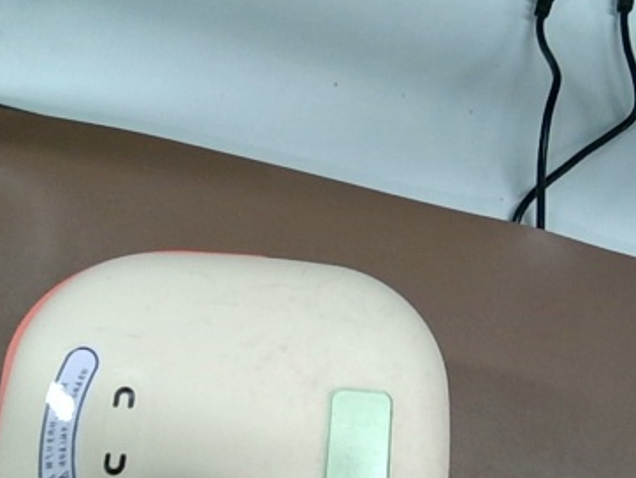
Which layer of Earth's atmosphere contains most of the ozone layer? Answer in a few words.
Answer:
The stratosphere
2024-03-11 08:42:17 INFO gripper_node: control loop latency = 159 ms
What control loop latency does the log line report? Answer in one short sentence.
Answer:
The control loop latency is 159 ms.
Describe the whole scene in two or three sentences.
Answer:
A cream-coloured object with rounded corners and a reddish edge sits on a brown surface, with a pale green panel and a bluish label on its top. Behind the surface is a pale bluish-white background, where two black cables cross near the right side.
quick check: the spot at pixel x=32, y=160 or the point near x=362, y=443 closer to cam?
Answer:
Pretty sure it's the point near x=362, y=443.
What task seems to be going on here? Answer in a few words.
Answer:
No clear task is visible
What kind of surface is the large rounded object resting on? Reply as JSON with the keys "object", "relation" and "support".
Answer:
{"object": "cream rounded object", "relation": "on", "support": "brown surface"}
